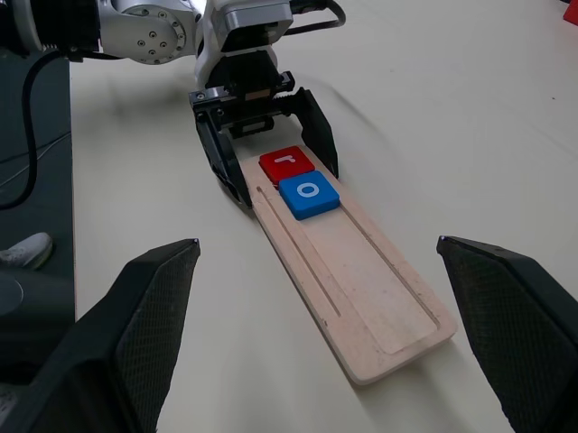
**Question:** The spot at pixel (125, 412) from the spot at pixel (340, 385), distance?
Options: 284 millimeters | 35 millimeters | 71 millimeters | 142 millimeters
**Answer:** 142 millimeters

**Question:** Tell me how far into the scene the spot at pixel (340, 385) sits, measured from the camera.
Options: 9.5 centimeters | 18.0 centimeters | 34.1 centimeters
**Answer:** 18.0 centimeters

